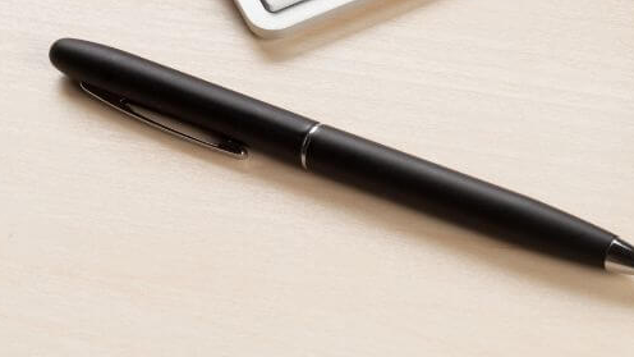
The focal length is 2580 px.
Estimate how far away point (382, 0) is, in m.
0.538
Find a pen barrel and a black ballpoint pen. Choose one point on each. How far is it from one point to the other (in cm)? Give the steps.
Pen barrel: at (453, 196), depth ≈ 50.9 cm
Black ballpoint pen: at (336, 158), depth ≈ 51.2 cm
Gap in the image plane ≈ 2.4 cm
Depth gap = 51.2 − 50.9 = 0.3 cm
Total distance = √(gap in the image plane² + depth gap²) = √(2.4² + 0.3²) = 2.4 cm
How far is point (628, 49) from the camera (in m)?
0.535
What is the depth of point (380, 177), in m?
0.511
